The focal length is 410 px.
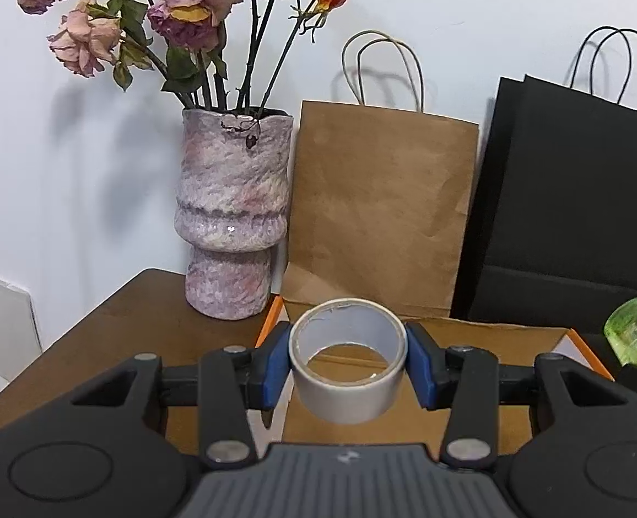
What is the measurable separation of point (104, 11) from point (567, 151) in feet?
1.572

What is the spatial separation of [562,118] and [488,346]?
0.830 feet

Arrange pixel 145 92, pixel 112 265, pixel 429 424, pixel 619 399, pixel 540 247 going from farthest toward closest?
pixel 112 265 > pixel 145 92 > pixel 540 247 > pixel 429 424 > pixel 619 399

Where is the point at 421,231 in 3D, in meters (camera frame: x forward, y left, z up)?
(0.446, -0.113, 0.029)

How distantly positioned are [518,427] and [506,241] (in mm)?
191

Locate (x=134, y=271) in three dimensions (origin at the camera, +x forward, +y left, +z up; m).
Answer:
(0.626, 0.301, -0.024)

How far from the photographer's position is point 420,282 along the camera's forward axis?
459 mm

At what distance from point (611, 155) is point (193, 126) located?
44.1 centimetres

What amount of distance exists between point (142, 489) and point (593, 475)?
6.7 cm

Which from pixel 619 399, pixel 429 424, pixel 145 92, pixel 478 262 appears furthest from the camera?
pixel 145 92

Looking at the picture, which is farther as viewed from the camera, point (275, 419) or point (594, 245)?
point (594, 245)

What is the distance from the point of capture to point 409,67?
1.468 feet

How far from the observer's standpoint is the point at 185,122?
40.5 cm

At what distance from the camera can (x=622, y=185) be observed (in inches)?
13.62

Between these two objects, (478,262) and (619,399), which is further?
(478,262)

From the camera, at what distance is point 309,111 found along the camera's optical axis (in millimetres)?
454

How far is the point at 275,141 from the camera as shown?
415 millimetres

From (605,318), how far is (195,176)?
0.491 m

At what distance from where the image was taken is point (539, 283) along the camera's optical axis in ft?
1.310

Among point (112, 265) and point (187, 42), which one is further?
point (112, 265)

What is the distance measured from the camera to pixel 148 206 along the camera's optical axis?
0.578m

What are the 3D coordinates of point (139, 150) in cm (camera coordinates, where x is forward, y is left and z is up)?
(55.0, 26.5, 15.4)

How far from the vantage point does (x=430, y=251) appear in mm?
449
